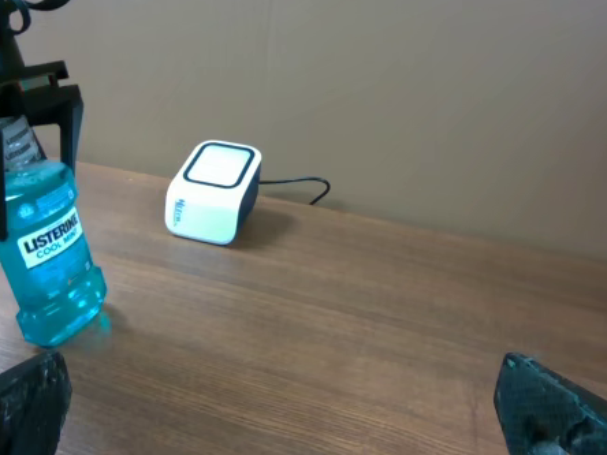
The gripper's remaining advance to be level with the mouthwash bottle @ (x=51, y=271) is two hundred three millimetres.
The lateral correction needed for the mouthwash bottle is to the left.
